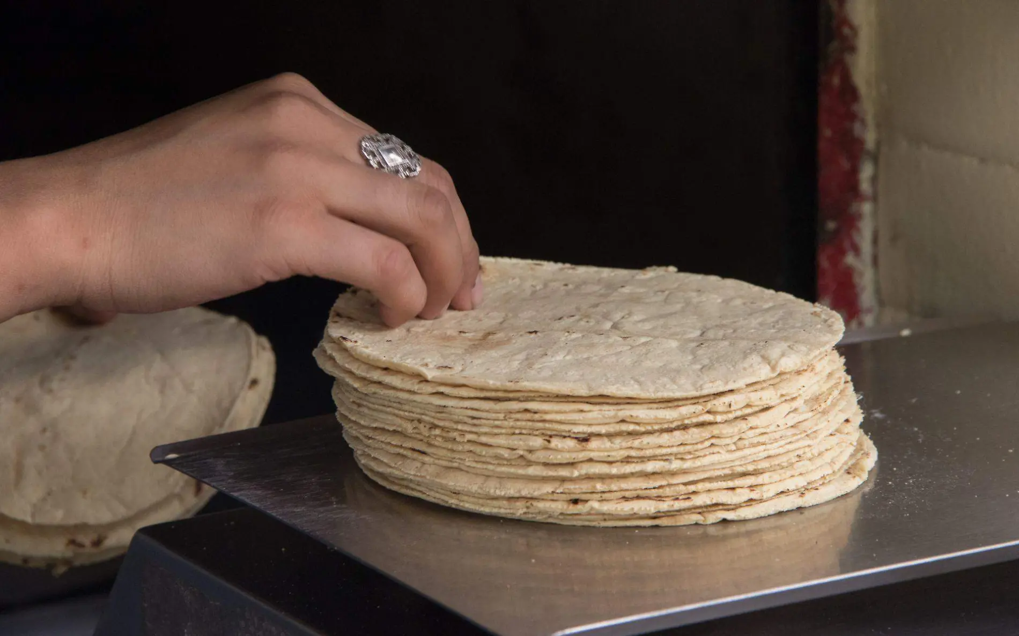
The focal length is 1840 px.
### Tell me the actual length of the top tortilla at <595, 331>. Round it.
0.15 m

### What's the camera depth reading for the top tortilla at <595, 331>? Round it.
0.52 m

